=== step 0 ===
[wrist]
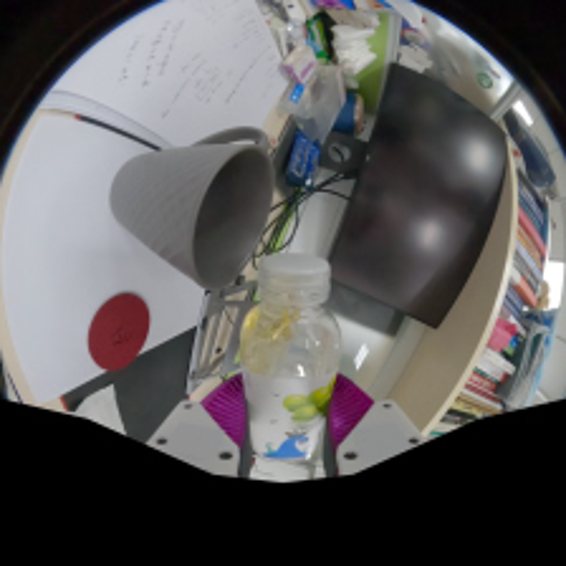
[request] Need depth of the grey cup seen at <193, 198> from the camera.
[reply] 7.5 centimeters
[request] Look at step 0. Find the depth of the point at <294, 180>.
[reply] 39.0 centimeters
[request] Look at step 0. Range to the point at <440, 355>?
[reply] 37.8 centimeters
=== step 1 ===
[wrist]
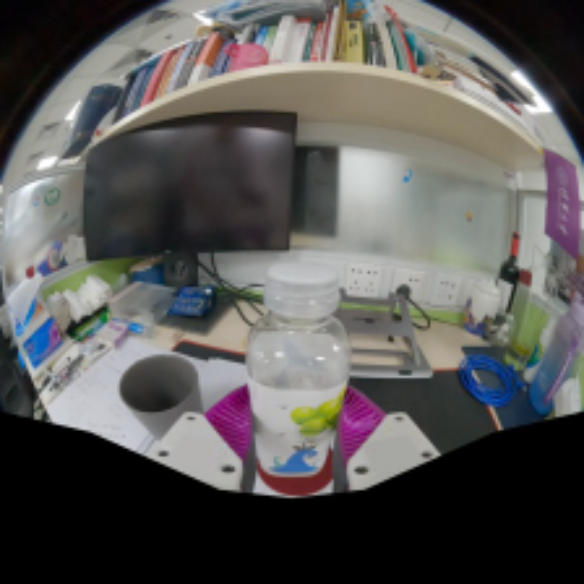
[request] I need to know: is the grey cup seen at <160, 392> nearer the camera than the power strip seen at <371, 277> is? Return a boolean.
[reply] true
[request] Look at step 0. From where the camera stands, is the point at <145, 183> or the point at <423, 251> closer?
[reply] the point at <145, 183>
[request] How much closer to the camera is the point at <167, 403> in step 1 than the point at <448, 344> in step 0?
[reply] 14.6 centimeters
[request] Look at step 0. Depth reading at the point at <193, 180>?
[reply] 7.7 centimeters
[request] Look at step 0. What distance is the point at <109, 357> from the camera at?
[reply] 15.1 centimeters
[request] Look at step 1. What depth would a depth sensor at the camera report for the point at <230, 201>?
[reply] 43.8 centimeters
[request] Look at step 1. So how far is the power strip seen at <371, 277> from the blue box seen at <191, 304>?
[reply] 41.8 centimeters
